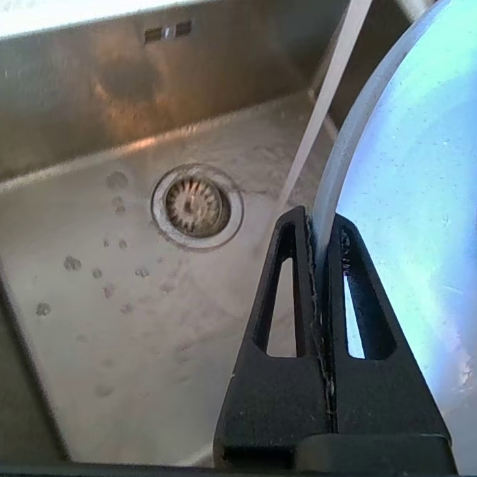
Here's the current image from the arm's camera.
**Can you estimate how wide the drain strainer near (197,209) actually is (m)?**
0.118m

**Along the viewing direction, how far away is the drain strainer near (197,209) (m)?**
0.588m

